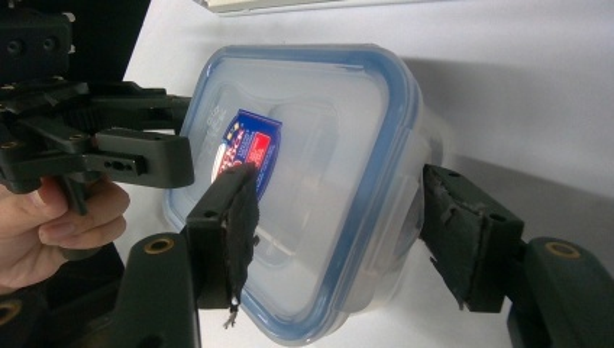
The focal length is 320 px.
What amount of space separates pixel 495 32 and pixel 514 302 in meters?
0.098

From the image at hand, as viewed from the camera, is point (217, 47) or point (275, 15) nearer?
point (275, 15)

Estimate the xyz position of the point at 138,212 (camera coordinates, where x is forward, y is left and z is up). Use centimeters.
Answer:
(31.9, 17.1, -3.9)

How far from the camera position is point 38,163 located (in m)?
0.131

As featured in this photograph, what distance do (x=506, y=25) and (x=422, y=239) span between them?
84 mm

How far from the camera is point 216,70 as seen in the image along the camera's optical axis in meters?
0.150

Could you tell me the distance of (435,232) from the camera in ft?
0.287

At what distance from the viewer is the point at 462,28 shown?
125mm

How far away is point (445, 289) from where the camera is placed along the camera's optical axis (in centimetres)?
11.0

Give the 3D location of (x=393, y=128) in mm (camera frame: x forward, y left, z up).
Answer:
(75, -21, 11)

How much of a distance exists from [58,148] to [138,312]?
0.127 metres

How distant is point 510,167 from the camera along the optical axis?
10.4cm

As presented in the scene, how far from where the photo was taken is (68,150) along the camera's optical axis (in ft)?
0.438

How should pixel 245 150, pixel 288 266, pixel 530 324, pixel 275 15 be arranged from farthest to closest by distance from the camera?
pixel 275 15 > pixel 245 150 > pixel 288 266 > pixel 530 324

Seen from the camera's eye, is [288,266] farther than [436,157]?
No

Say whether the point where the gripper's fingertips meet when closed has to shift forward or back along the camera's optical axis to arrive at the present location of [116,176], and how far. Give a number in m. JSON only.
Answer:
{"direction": "forward", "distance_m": 0.022}

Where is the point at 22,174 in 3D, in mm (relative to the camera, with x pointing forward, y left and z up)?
(131, 119, 0)

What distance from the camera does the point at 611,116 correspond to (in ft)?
0.294

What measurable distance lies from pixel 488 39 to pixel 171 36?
344 millimetres

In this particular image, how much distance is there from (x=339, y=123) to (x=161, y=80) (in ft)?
1.095

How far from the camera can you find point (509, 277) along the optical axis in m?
0.067

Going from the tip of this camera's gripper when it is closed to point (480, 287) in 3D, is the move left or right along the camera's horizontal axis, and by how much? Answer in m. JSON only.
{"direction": "right", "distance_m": 0.030}

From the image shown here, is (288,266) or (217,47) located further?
(217,47)

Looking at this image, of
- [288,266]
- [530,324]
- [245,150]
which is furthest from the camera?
[245,150]

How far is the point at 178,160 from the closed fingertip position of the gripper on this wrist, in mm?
60

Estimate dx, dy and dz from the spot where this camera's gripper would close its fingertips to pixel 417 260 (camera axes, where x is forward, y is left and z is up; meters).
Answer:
(0.007, -0.033, -0.026)
